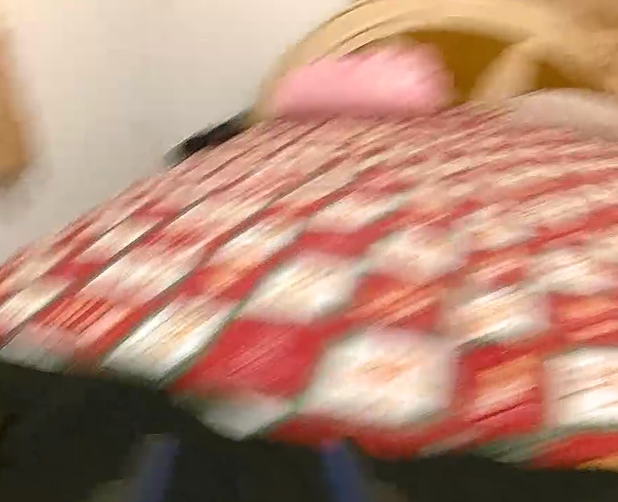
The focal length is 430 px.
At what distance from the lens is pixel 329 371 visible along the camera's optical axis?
29.1 centimetres

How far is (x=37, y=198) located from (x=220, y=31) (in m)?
1.164

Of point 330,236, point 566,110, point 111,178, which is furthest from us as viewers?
point 111,178

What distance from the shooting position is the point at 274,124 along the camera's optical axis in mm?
1607

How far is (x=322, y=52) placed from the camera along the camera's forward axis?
5.772ft

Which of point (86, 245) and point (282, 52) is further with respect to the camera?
point (282, 52)

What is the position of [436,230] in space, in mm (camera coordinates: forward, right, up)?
(494, 151, 28)

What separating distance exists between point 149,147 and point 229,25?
72.7cm

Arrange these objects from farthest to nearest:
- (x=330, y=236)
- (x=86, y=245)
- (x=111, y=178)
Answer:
(x=111, y=178), (x=86, y=245), (x=330, y=236)

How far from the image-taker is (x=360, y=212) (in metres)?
0.562

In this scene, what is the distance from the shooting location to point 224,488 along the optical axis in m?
0.162

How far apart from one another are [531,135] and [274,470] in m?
1.241

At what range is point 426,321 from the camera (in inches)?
13.08

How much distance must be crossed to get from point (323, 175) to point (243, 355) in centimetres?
50.7

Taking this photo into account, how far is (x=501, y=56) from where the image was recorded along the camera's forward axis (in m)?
1.475

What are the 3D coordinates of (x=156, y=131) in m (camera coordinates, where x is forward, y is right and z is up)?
(1.983, -0.733, 0.619)

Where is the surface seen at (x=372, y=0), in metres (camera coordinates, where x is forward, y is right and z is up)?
(1.583, 0.304, 1.075)

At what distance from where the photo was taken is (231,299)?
1.304 ft

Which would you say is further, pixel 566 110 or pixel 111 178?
pixel 111 178

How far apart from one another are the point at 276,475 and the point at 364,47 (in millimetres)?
1825

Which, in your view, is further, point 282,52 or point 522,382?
point 282,52

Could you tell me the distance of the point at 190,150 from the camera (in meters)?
1.741

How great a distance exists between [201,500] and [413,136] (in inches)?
42.53
